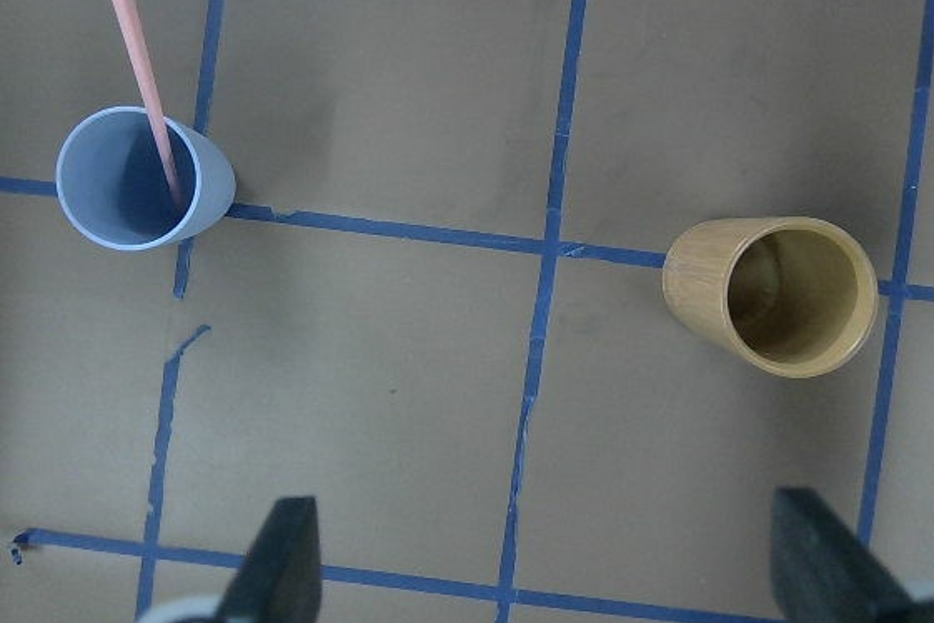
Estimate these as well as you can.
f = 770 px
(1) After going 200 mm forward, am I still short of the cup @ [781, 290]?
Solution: Yes.
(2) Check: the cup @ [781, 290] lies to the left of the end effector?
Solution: No.
